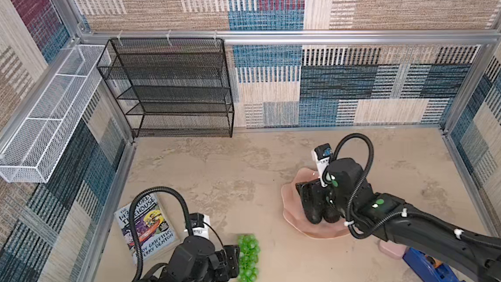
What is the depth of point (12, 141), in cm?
67.7
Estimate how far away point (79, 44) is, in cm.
92.9
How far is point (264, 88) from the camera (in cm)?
113.9
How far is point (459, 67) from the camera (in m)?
1.085
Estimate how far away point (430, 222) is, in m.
0.554
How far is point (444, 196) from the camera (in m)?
1.048
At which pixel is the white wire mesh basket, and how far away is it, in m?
(32, 153), 0.718 m
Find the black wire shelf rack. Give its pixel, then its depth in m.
(165, 87), 1.129 m
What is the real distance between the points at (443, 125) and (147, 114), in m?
1.091
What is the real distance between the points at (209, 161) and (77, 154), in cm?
39.3
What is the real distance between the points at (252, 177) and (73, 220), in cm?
52.8
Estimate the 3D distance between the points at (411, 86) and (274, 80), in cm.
47.2
